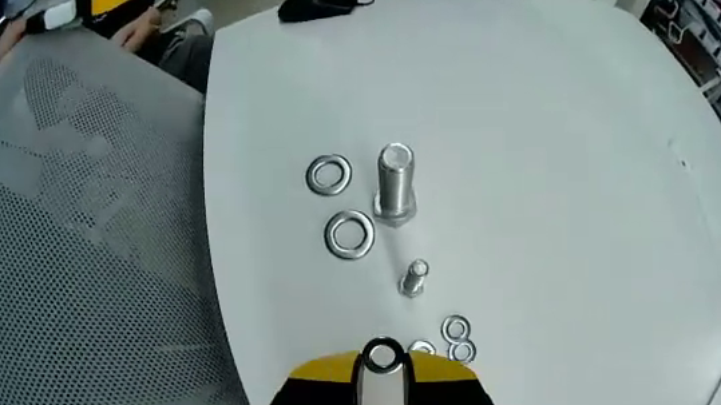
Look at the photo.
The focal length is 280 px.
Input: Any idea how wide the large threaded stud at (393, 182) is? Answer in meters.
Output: 0.019 m
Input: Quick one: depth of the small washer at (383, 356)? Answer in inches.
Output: 5.5 in
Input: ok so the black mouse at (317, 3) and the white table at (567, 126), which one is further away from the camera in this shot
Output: The black mouse
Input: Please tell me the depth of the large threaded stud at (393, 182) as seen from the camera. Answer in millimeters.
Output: 154 mm
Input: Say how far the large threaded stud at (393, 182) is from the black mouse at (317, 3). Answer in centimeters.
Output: 32.2 cm
